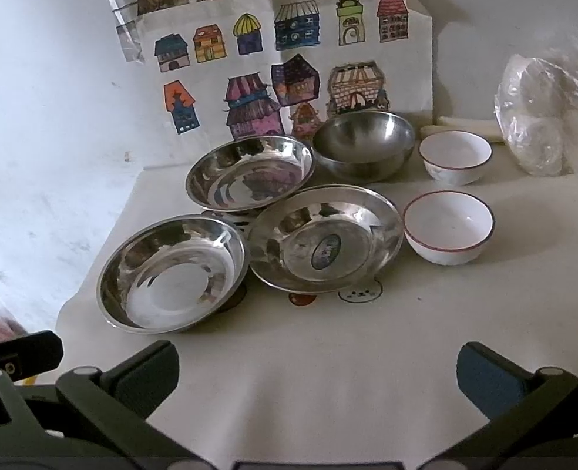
What is the distance between the camera and the spot at x=218, y=34? In millimeters, please. No need to be exact. Write numbers in words.
five hundred nineteen millimetres
How far is it from the deep steel bowl @ x=364, y=143 over to the sticker @ x=326, y=252? In millimeters, please. No need to be exact. Write numbers in words.
one hundred seventy millimetres
Distance of the sticker @ x=326, y=252 from the lens? In millimeters, please. No need to be exact. Write numbers in words.
four hundred fifty-two millimetres
Determine whether the spot at x=32, y=450 or the deep steel bowl @ x=364, y=143 is closer to the camera.
the spot at x=32, y=450
How far from the spot at x=497, y=245 is the spot at x=218, y=34? In millimeters, please. No need to be exact. Write numbers in words.
four hundred twenty-four millimetres
is the spot at x=158, y=39 further away than 400 millimetres from cam
yes
Looking at this photo, would you say the spot at x=292, y=156 is nearer to the camera than the spot at x=497, y=245?
no
Tell which is farther away: the spot at x=296, y=386 or the spot at x=386, y=174.
the spot at x=386, y=174
